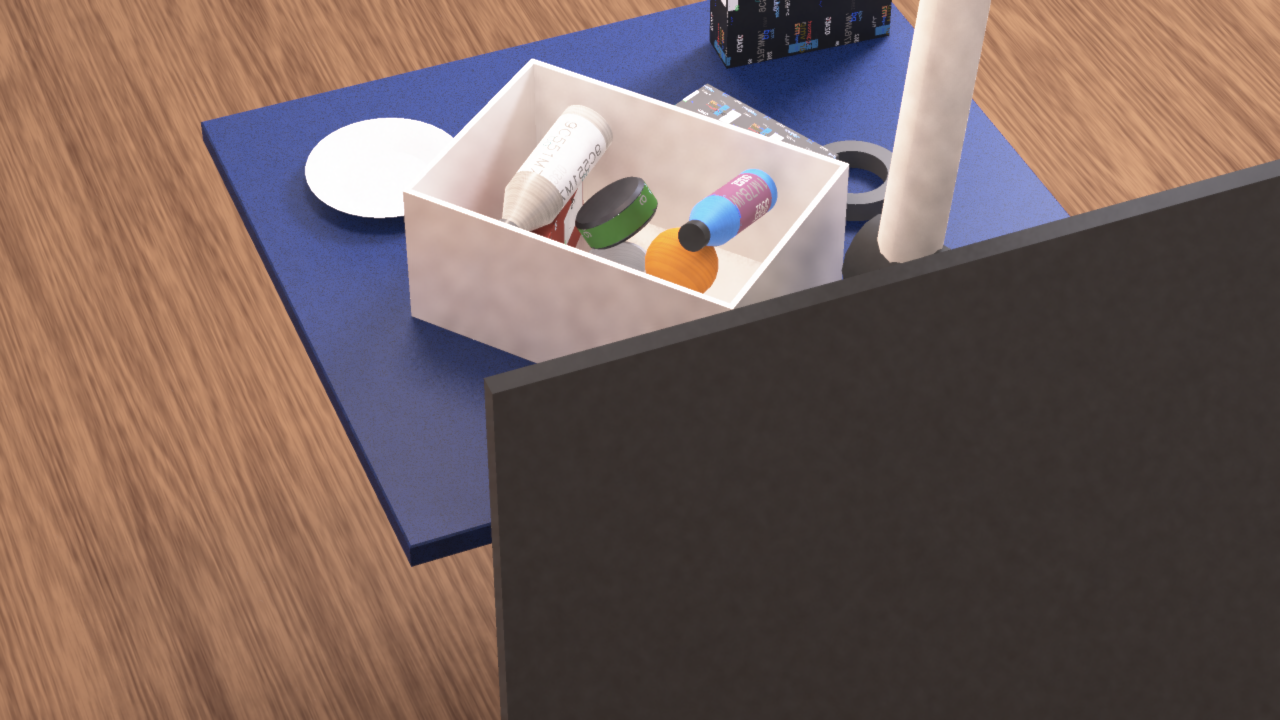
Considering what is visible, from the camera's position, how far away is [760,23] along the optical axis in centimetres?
330.3

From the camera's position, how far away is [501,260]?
2.880m

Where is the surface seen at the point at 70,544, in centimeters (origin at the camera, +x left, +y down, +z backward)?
(77.5, 25.1, -385.1)

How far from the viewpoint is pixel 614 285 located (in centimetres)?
281.8

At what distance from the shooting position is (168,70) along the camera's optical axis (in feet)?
15.268

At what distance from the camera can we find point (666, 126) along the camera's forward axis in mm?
3012

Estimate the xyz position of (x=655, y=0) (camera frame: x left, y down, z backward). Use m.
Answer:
(-0.026, -0.610, -4.801)

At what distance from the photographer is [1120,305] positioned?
2455 mm

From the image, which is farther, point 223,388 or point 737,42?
point 223,388

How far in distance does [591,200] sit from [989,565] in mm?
619

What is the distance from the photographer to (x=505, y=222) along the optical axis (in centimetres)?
290.5

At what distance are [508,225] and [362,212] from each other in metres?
0.310

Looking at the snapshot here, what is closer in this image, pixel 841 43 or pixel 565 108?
pixel 565 108

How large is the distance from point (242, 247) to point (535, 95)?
133.5cm

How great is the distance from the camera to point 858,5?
3.334 metres

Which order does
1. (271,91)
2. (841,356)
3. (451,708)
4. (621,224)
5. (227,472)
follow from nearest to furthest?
1. (841,356)
2. (621,224)
3. (451,708)
4. (227,472)
5. (271,91)

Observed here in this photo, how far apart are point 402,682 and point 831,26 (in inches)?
40.32
